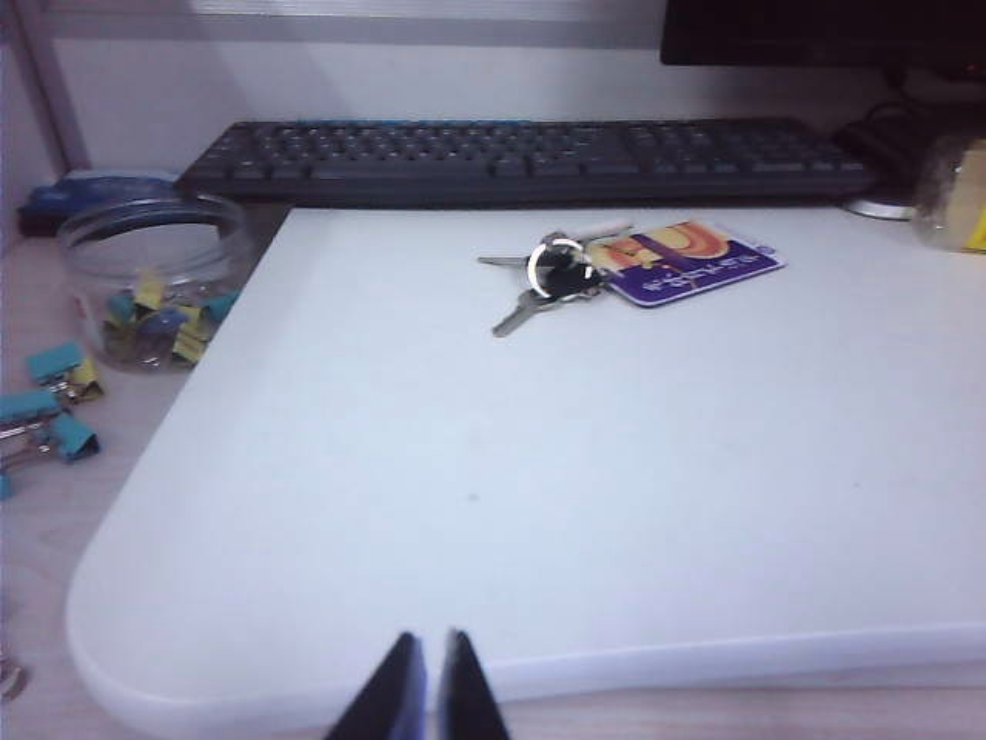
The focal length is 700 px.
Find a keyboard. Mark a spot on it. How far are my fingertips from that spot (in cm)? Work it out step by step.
Where the fingertips would meet: at (437, 652), depth ~ 9.5 cm
Keyboard: at (761, 161), depth ~ 45.9 cm
Forward = object depth - fingertip depth = 45.9 - 9.5 = 36.4 cm
Right of the fingertips ~ 17.6 cm
Down from the fingertips ~ -17.6 cm
Straight-line distance = sqrt(forward**2 + right**2 + down**2) = sqrt(36.4**2 + 17.6**2 + (-17.6)**2) = 44.1 cm
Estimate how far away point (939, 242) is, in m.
0.417
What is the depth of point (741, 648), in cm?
20.0
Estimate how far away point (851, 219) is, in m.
0.456
